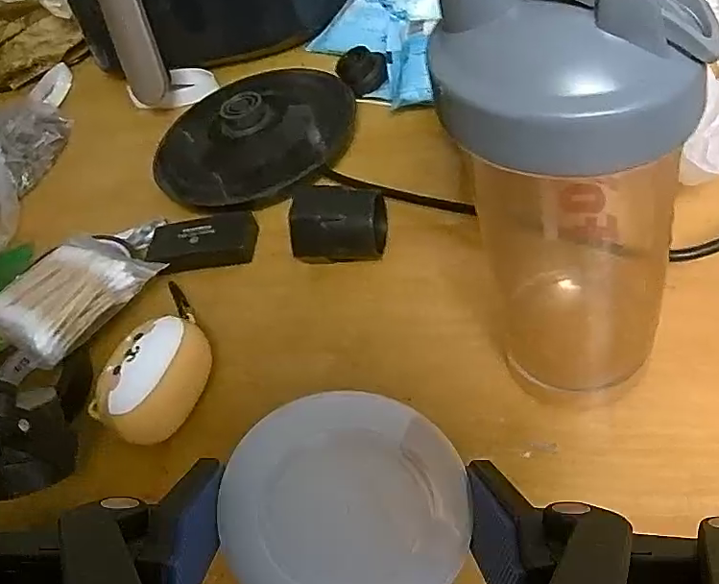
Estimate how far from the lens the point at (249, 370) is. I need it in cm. 37.5 cm
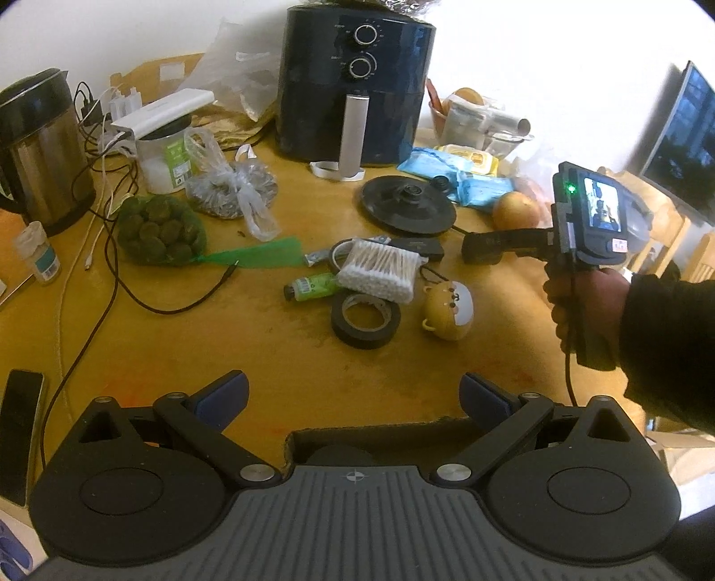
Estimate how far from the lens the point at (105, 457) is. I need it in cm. 5.2 cm
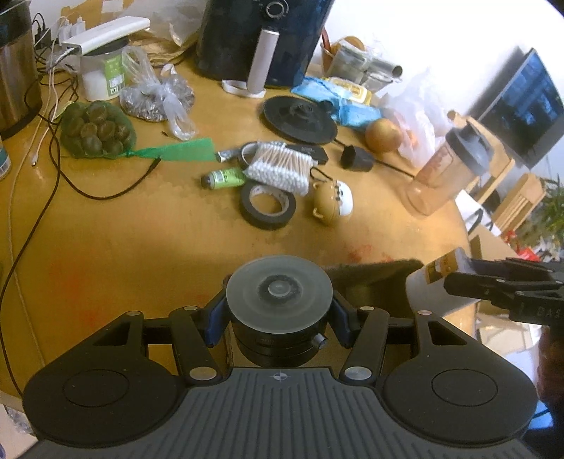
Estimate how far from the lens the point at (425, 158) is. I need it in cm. 45.5 cm
